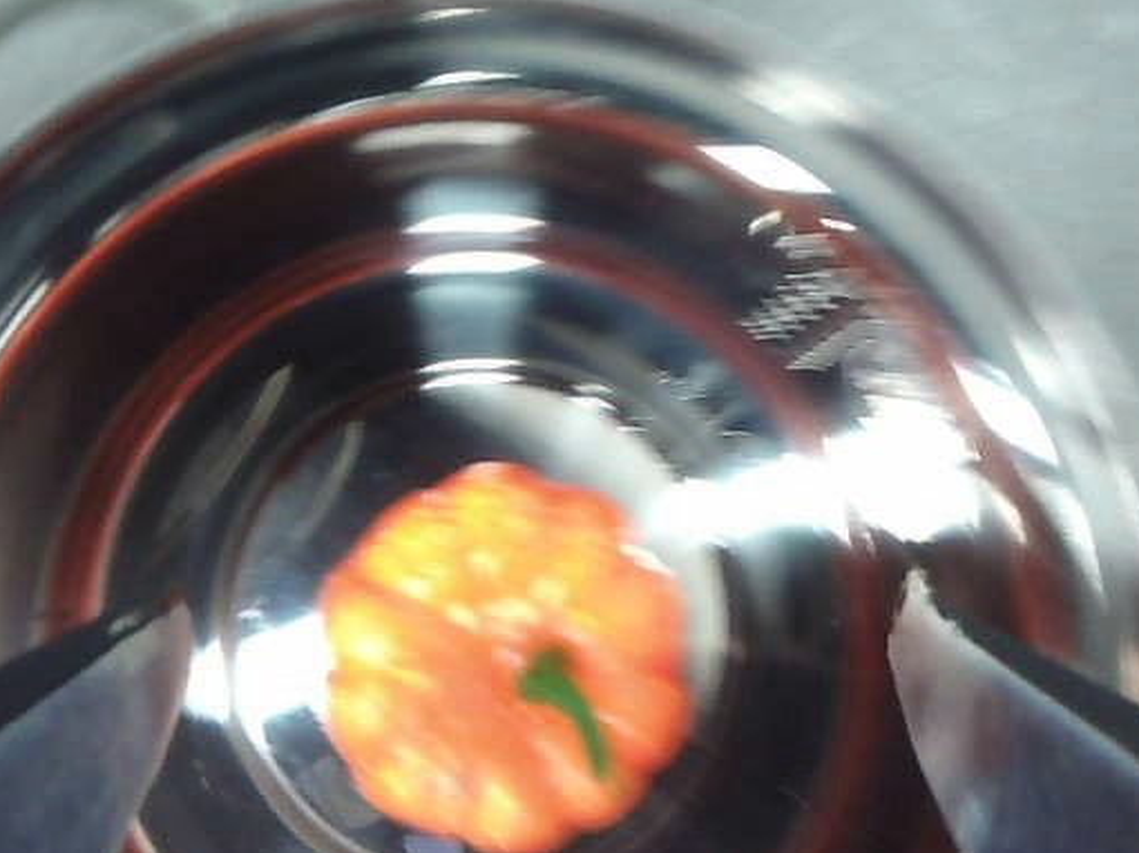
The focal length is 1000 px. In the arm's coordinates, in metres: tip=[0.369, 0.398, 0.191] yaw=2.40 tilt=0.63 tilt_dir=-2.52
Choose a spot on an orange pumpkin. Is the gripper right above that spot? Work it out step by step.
Orange pumpkin: pixel (510, 655)
Going straight down, the gripper lands at: (491, 625)
Gap right in the picture ≈ 0.003 m
Gap up in the picture ≈ -0.005 m
Picture right, in the arm's axes = (cos(yaw), sin(yaw)) = (cos(2.40), sin(2.40)) = (-0.737, 0.675)
Picture up, in the arm's axes = (-sin(yaw), cos(yaw)) = (-0.675, -0.737)
Move = gap right × picture right + gap up × picture up = 0.003 × (-0.737, 0.675) + (-0.005) × (-0.675, -0.737) = (0.001, 0.006) m
Target = tip + move = (0.369, 0.398) + (0.001, 0.006) = (0.370, 0.404) m
Distance to move = √(0.001² + 0.006²) = 0.006 m
Lined up (within 0.02 m)? 0.006 < 0.02, so yes
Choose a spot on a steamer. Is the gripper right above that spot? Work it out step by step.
Steamer: pixel (485, 41)
Going straight down, the gripper lands at: (491, 625)
Gap right in the picture ≈ -0.006 m
Gap up in the picture ≈ 0.116 m
Picture right, in the arm's axes = (cos(yaw), sin(yaw)) = (cos(2.40), sin(2.40)) = (-0.737, 0.675)
Picture up, in the arm's axes = (-sin(yaw), cos(yaw)) = (-0.675, -0.737)
Move = gap right × picture right + gap up × picture up = -0.006 × (-0.737, 0.675) + 0.116 × (-0.675, -0.737) = (-0.074, -0.090) m
Target = tip + move = (0.369, 0.398) + (-0.074, -0.090) = (0.295, 0.308) m
Distance to move = √((-0.074)² + (-0.090)²) = 0.117 m
Lined up (within 0.02 m)? 0.117 ≥ 0.02, so no
